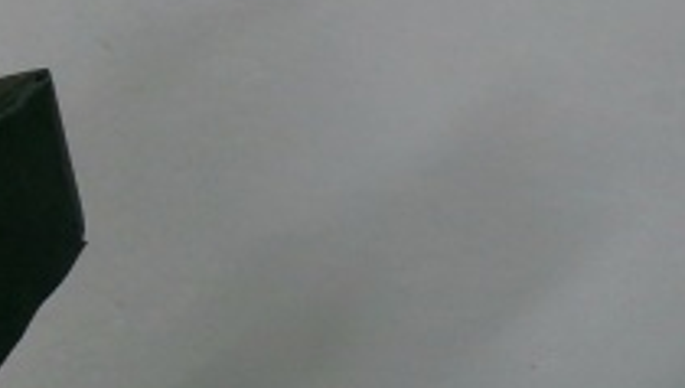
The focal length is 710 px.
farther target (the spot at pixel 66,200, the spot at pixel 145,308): spot at pixel 145,308
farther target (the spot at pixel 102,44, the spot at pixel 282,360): spot at pixel 102,44
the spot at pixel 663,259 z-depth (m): 0.166
